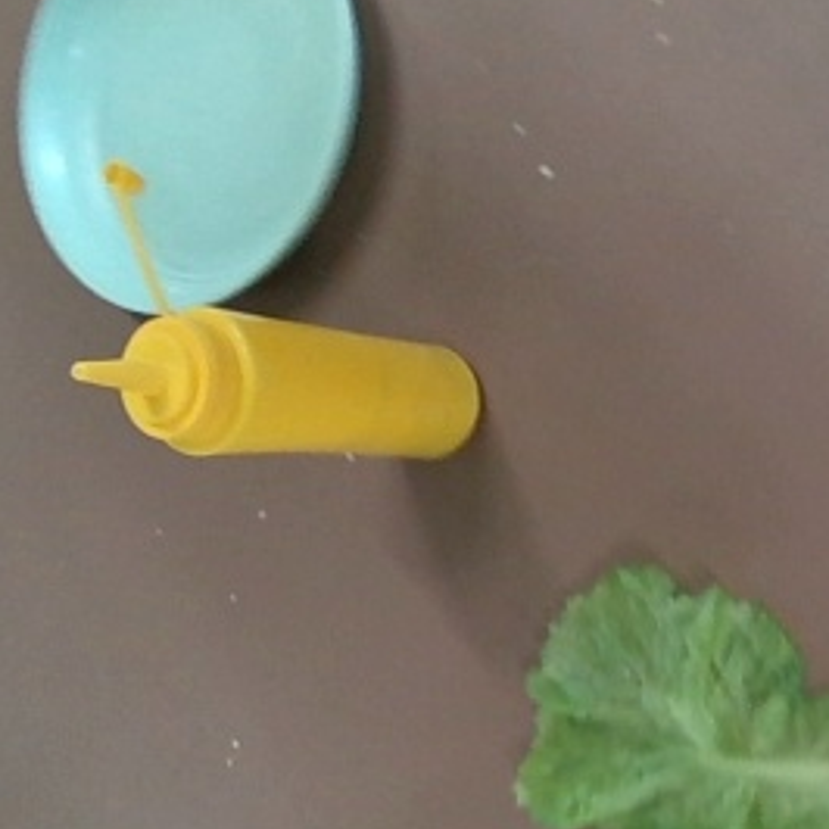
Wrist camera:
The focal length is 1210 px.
Question: If paper is unrolled rightward across the image from beyond both, which of the lettuce leaf or the yellow mustard bottle @ 213,381 vanishes under it second?
Answer: the lettuce leaf

Question: Pushing the yellow mustard bottle @ 213,381 in a straight line until it touches the lettuce leaf: which way does the yellow mustard bottle @ 213,381 travel in the camera's view, left or right?
Answer: right

Question: Sliding a ruler held flat across the picture from its top edge downward, which of the lettuce leaf or the yellow mustard bottle @ 213,381 does the ruler reach first?
Answer: the yellow mustard bottle

